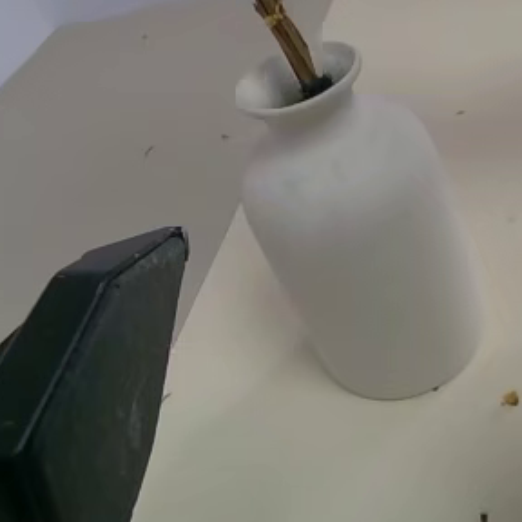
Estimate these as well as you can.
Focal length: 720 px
Along the camera's viewing axis, the rounder matte white ceramic vase at (x=348, y=205) is 26.4 cm out.
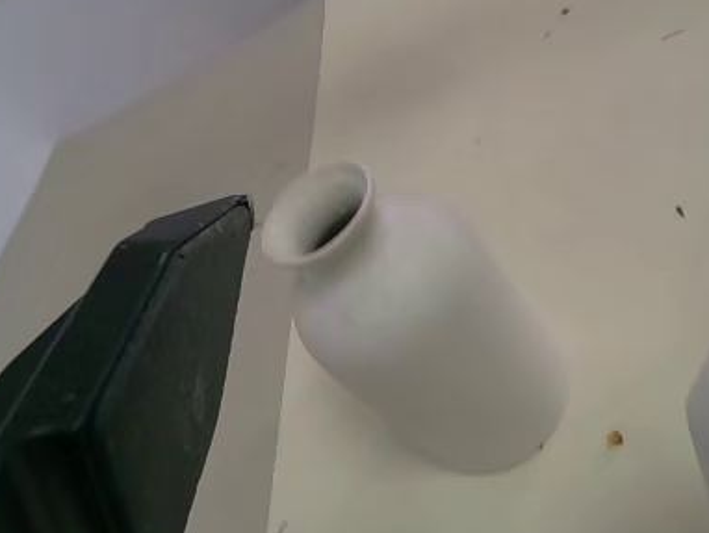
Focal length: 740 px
Along the camera's viewing axis, the rounder matte white ceramic vase at (x=411, y=312) is 27.4 cm out.
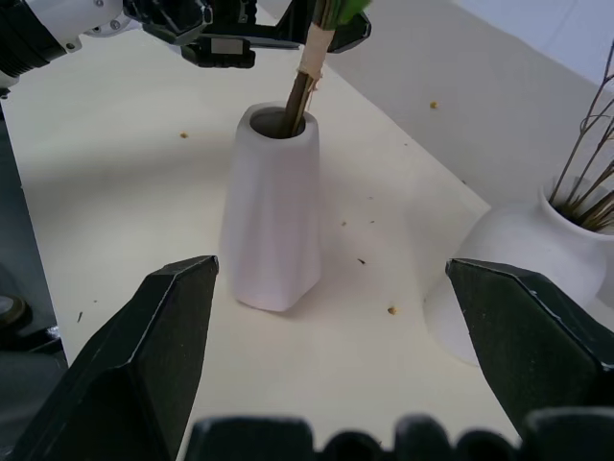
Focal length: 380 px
Along the camera's viewing axis, the rounder matte white ceramic vase at (x=270, y=226) is 23.3 cm out.
